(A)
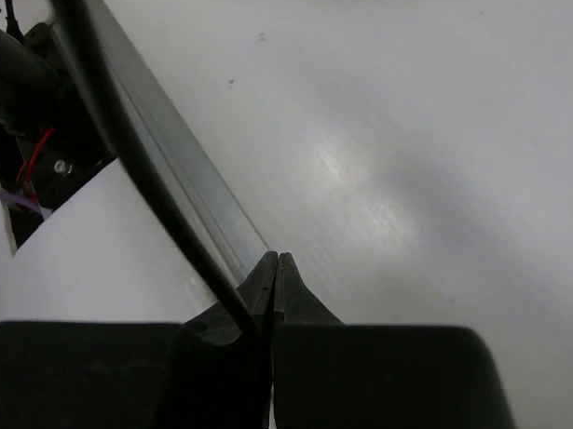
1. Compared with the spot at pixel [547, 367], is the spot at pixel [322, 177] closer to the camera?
No
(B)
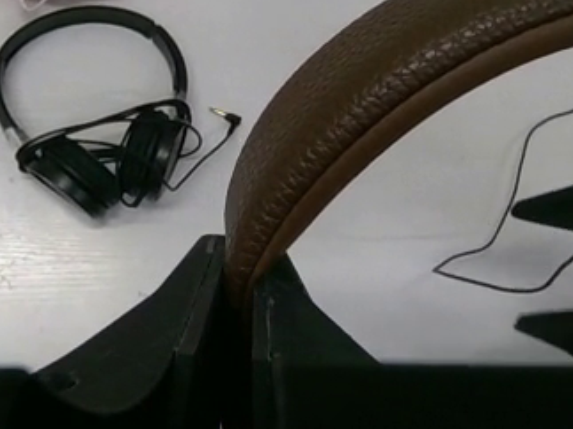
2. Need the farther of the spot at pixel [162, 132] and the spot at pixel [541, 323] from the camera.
The spot at pixel [162, 132]
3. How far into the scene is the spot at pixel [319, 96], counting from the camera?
~112 mm
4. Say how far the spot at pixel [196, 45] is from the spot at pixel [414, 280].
~273 mm
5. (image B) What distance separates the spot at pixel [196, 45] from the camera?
~580 mm
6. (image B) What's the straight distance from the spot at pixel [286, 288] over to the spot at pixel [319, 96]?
~31 mm
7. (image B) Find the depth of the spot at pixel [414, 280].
~602 mm
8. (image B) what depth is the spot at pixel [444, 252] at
~614 mm
